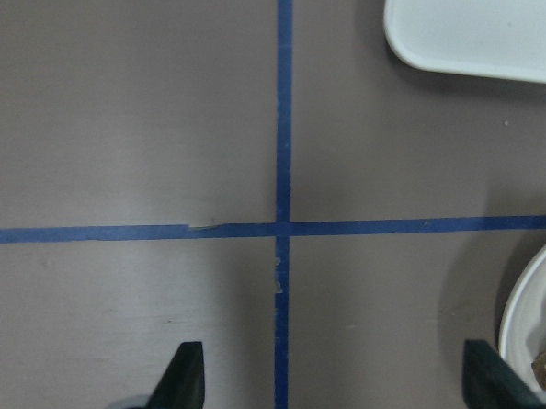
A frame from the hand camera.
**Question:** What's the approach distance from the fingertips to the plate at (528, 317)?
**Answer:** 154 mm.

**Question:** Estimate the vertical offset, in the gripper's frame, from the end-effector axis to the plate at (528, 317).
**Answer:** Down: 48 mm.

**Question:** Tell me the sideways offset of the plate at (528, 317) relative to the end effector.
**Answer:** Right: 159 mm.

